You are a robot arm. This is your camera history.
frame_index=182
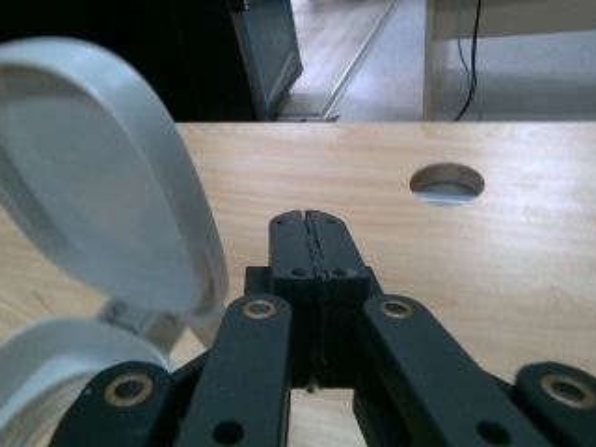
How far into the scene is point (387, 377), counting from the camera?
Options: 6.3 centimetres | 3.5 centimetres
6.3 centimetres
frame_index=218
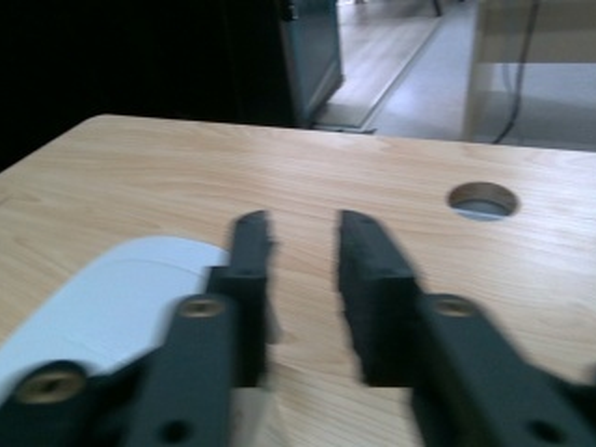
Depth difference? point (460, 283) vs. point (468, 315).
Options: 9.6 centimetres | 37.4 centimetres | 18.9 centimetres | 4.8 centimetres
18.9 centimetres
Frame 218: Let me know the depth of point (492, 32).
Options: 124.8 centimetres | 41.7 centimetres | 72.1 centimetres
124.8 centimetres
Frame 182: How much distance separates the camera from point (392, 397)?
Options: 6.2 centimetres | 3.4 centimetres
6.2 centimetres
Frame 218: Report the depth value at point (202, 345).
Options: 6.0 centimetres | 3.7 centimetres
6.0 centimetres
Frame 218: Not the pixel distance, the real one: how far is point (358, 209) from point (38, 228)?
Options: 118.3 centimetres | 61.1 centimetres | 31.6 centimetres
31.6 centimetres
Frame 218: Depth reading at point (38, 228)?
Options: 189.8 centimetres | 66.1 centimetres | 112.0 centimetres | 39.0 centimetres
39.0 centimetres
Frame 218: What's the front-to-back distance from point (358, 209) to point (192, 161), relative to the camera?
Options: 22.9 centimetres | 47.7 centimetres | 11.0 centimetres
11.0 centimetres
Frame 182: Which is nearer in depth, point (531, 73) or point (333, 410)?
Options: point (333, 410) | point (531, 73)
point (333, 410)
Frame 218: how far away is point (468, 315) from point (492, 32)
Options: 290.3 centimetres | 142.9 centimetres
142.9 centimetres
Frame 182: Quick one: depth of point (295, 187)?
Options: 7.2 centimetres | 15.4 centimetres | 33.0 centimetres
33.0 centimetres
